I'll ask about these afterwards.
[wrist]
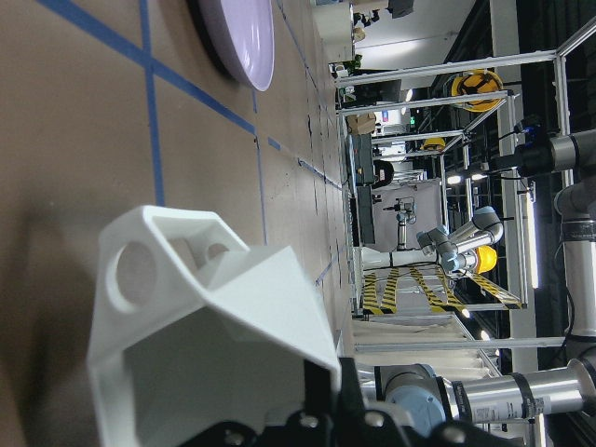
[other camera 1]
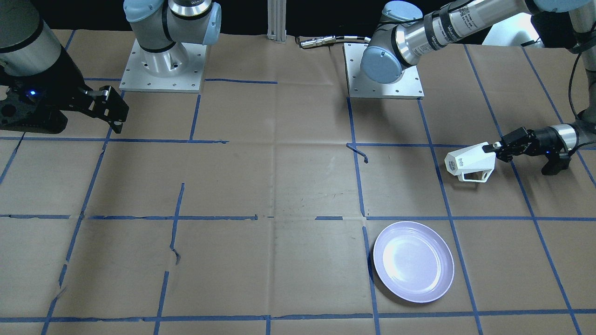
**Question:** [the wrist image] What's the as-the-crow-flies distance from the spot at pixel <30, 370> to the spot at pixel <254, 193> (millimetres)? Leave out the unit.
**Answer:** 324

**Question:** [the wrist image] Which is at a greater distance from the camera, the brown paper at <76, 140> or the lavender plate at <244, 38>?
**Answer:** lavender plate

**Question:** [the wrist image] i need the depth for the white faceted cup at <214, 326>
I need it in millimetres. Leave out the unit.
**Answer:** 170

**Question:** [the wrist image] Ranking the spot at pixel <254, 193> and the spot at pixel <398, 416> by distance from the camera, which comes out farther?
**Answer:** spot at pixel <254, 193>

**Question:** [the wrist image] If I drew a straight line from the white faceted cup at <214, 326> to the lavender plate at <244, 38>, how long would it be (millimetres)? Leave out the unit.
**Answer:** 353

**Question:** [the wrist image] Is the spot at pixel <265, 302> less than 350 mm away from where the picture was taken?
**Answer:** Yes.

